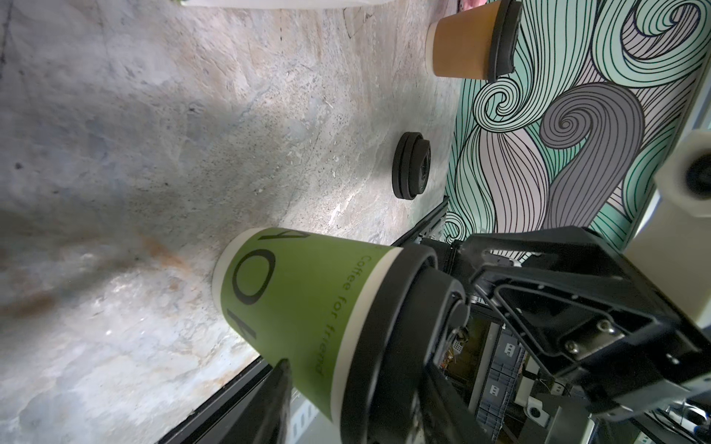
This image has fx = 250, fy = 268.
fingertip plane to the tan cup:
32.0 cm.
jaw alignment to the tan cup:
Right 15.9 cm, up 14.1 cm.
